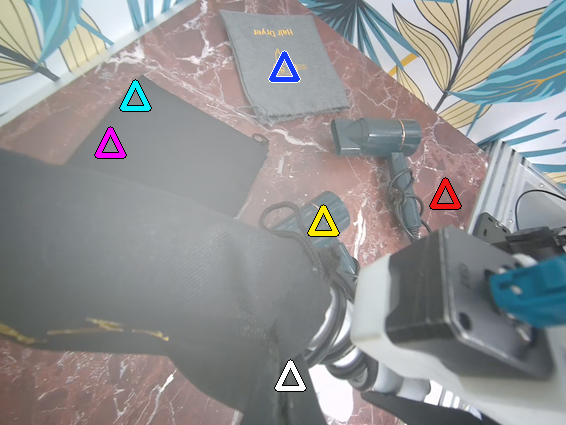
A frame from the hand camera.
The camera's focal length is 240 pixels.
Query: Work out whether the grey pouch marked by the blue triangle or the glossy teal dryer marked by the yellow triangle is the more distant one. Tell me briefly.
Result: It would be the grey pouch.
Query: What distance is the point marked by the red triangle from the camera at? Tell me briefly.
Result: Estimated at 49.5 cm.
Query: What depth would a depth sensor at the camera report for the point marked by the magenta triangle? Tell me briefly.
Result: Roughly 36.1 cm from the viewpoint.
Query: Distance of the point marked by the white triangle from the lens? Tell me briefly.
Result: That's 7.2 cm.
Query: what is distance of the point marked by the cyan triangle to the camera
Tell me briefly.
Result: I'd say 38.9 cm.
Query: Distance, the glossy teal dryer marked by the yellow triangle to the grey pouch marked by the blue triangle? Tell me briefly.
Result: About 33.2 cm apart.
